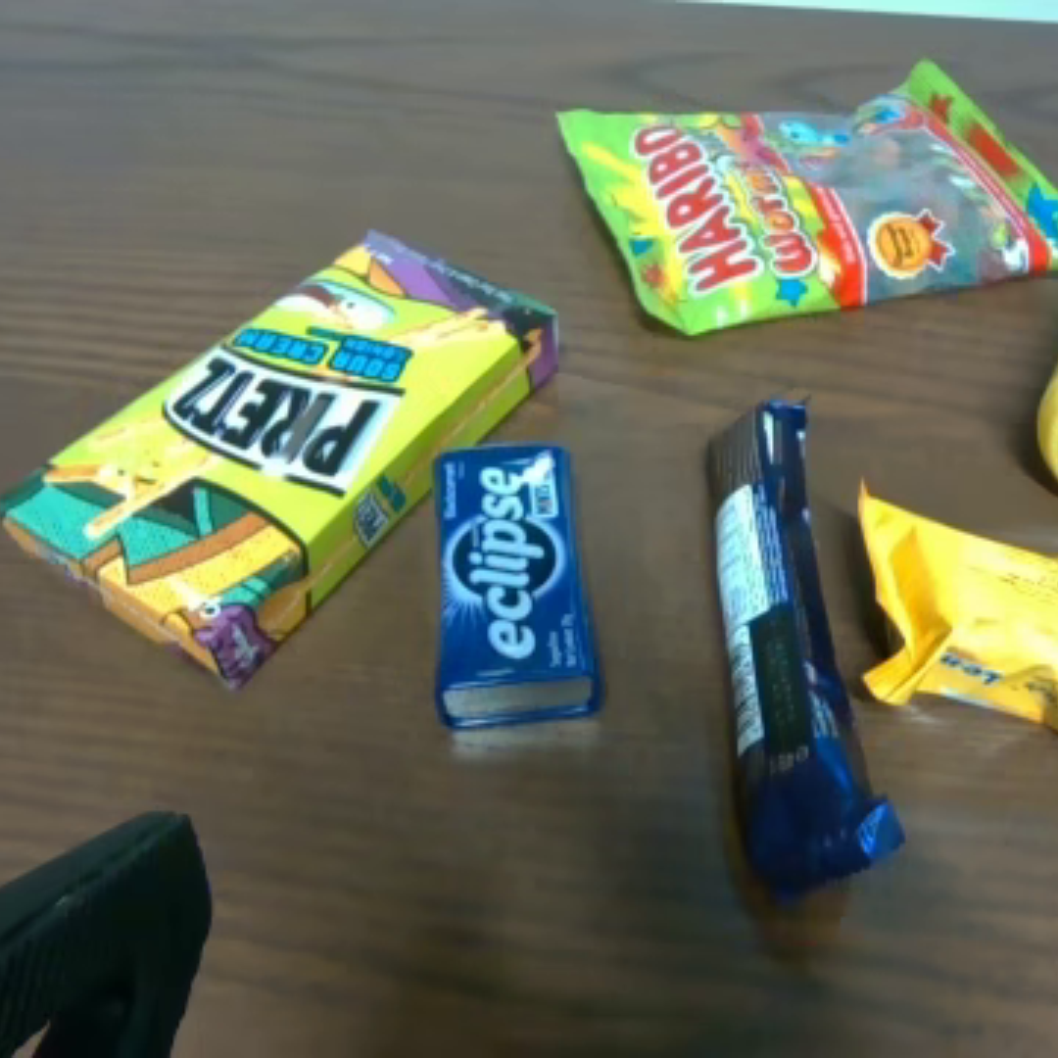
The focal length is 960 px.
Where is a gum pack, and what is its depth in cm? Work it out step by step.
Pixel: (518, 589)
Edge pixels: (442, 592), (579, 577)
Size in the image = sqrt((579 - 442)^2 + (592 - 577)^2) = 138 px
Actual size ≈ 3.5 cm
Distance from the camera = focal length * actual size / size in the image = 960 * 3.5 / 138 = 24.3 cm
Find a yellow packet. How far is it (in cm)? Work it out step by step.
Pixel: (1000, 624)
Edge pixels: (976, 703), (1022, 548)
Size in the image = sqrt((1022 - 976)^2 + (703 - 548)^2) = 162 px
Actual size ≈ 4.0 cm
Distance from the camera = focal length * actual size / size in the image = 960 * 4.0 / 162 = 23.7 cm
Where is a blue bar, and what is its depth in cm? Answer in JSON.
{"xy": [783, 648], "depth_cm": 22.7}
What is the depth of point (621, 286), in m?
0.36
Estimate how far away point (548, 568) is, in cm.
24.5
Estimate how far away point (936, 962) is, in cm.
20.7
